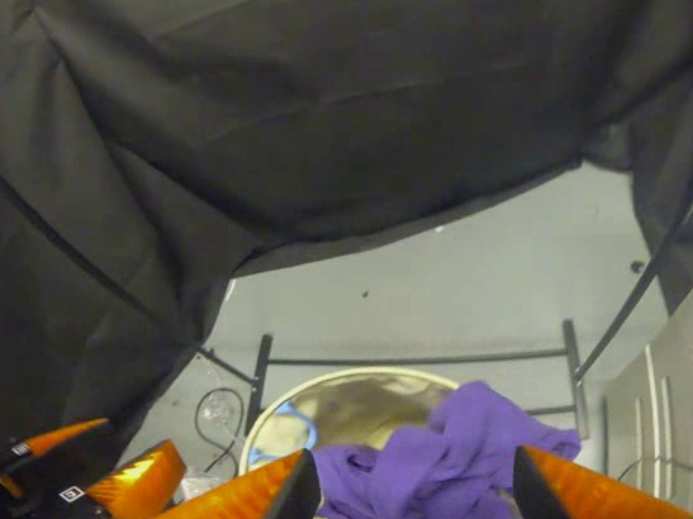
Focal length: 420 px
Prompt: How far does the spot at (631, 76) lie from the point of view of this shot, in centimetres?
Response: The spot at (631, 76) sits about 84.8 cm away.

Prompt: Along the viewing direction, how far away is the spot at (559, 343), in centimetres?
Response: Around 94.7 cm.

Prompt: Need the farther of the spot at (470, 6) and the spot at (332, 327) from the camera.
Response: Farther: the spot at (332, 327)

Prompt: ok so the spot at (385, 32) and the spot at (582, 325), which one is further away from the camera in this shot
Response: The more distant is the spot at (582, 325).

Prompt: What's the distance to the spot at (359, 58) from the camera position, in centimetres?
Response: It's about 86.3 cm away.

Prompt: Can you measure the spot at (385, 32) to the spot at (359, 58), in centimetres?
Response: Approximately 9.8 cm.

